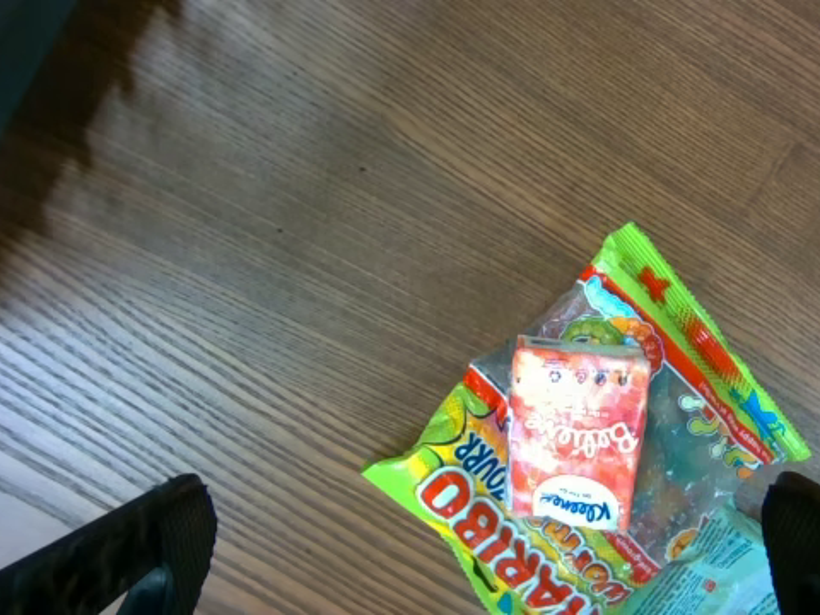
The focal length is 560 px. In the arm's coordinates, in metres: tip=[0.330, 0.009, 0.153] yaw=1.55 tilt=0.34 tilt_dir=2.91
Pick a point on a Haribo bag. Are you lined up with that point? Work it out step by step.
Haribo bag: at (542, 564)
Going straight down, the gripper lands at: (465, 335)
Gap right in the picture: about 0.034 m
Gap up in the picture: about -0.100 m
Picture right, in the arm's axes = (cos(yaw), sin(yaw)) = (cos(1.55), sin(1.55)) = (0.021, 1.000)
Picture up, in the arm's axes = (-sin(yaw), cos(yaw)) = (-1.000, 0.021)
Move = gap right * picture right + gap up * picture up = 0.034 * (0.021, 1.000) + (-0.100) * (-1.000, 0.021) = (0.101, 0.032) m
New position = tip + move = (0.330, 0.009) + (0.101, 0.032) = (0.431, 0.041) m
Distance to move = sqrt(0.101^2 + 0.032^2) = 0.106 m
Lined up (within 0.02 m)? 0.106 >= 0.02, so no
